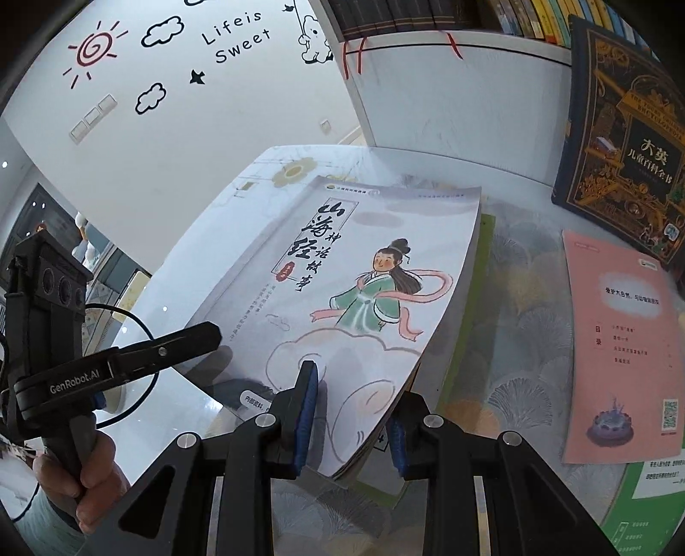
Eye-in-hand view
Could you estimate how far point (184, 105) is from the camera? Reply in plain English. The z-distance from the camera to point (184, 105) is 82.3cm.
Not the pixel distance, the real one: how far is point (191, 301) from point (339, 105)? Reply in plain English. The actual distance between point (191, 301) and point (339, 105) is close to 188.9cm.
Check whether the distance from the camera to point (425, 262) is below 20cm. Yep.
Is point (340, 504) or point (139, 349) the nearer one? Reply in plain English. When point (340, 504) and point (139, 349) are compared by distance to the camera, the closer is point (139, 349).
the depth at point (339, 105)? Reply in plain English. The camera sees point (339, 105) at a depth of 153.7cm.
